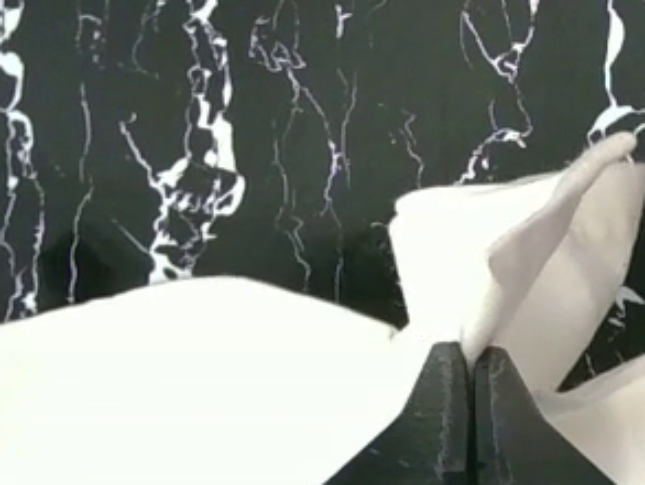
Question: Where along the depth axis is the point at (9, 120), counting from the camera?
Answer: 516 mm

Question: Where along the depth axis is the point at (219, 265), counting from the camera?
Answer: 423 mm

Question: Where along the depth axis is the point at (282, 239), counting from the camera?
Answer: 406 mm

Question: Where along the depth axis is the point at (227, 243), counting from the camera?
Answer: 422 mm

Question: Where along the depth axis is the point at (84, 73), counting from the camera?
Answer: 492 mm

